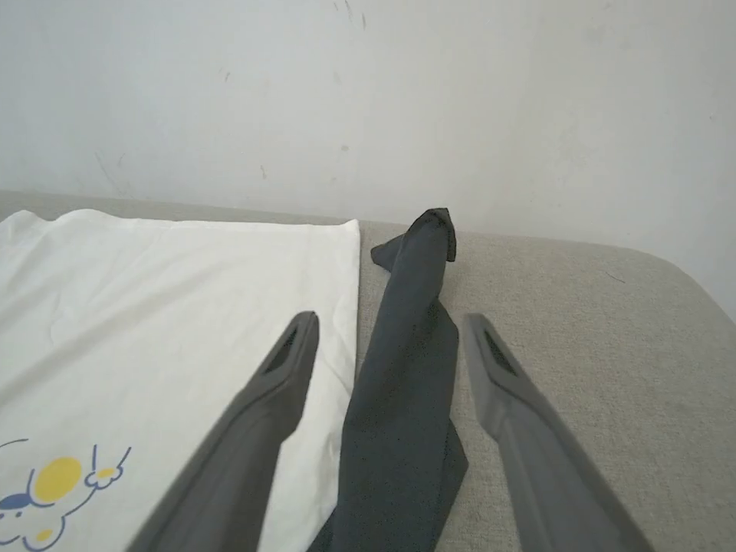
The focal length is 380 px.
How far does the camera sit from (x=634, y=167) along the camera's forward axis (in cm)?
48.4

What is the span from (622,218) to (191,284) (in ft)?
1.866

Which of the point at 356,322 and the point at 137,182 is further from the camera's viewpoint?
the point at 137,182

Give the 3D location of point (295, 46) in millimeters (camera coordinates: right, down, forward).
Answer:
(-88, -278, 459)

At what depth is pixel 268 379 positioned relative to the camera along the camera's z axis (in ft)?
0.276

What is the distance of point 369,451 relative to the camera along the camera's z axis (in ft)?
0.679

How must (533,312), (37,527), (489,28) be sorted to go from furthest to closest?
(489,28) → (533,312) → (37,527)

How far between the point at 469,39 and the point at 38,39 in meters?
0.557

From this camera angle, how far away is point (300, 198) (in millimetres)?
592

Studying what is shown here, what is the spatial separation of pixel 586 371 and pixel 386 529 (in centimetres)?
18.7

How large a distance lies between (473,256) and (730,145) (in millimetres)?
386

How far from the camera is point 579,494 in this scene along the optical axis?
0.059m

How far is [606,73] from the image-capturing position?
0.422 m

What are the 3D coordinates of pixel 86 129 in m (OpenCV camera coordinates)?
(-0.419, -0.219, 0.573)

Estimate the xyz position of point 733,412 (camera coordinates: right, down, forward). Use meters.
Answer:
(0.266, 0.100, 0.251)

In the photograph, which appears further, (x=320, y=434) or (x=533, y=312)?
(x=533, y=312)

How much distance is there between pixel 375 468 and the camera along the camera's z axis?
0.201 metres

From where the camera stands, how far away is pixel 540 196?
1.745ft

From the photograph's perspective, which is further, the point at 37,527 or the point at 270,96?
the point at 270,96

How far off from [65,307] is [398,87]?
0.413m

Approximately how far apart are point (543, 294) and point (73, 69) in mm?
661

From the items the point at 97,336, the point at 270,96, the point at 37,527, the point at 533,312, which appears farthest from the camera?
the point at 270,96

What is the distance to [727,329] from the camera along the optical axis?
1.086ft
